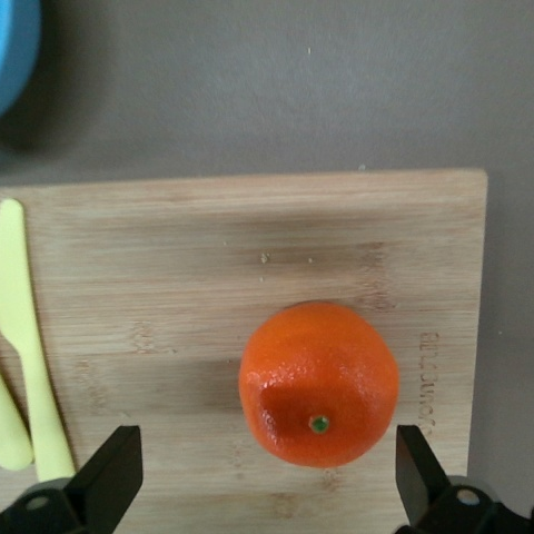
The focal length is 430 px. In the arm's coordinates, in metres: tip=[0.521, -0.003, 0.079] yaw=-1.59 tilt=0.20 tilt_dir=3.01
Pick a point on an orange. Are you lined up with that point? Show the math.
Orange: at (319, 378)
Going straight down, the gripper lands at: (272, 412)
Error right in the image: about 0.020 m
Error up in the image: about 0.014 m
Image right, in the arm's axes = (cos(yaw), sin(yaw)) = (cos(-1.59), sin(-1.59)) = (-0.019, -1.000)
Image up, in the arm's axes = (-sin(yaw), cos(yaw)) = (1.000, -0.019)
Move = error right * image right + error up * image up = 0.020 * (-0.019, -1.000) + 0.014 * (1.000, -0.019) = (0.014, -0.020) m
Goal = tip + move = (0.521, -0.003) + (0.014, -0.020) = (0.535, -0.023) m
Distance to move = sqrt(0.014^2 + (-0.020)^2) = 0.024 m
Lined up (within 0.02 m)? 0.024 >= 0.02, so no
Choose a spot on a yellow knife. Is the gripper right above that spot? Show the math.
Yellow knife: at (12, 300)
Going straight down, the gripper lands at: (272, 412)
Error right in the image: about -0.138 m
Error up in the image: about 0.033 m
Image right, in the arm's axes = (cos(yaw), sin(yaw)) = (cos(-1.59), sin(-1.59)) = (-0.019, -1.000)
Image up, in the arm's axes = (-sin(yaw), cos(yaw)) = (1.000, -0.019)
Move = error right * image right + error up * image up = -0.138 * (-0.019, -1.000) + 0.033 * (1.000, -0.019) = (0.036, 0.137) m
Goal = tip + move = (0.521, -0.003) + (0.036, 0.137) = (0.557, 0.134) m
Distance to move = sqrt(0.036^2 + 0.137^2) = 0.142 m
Lined up (within 0.02 m)? 0.142 >= 0.02, so no
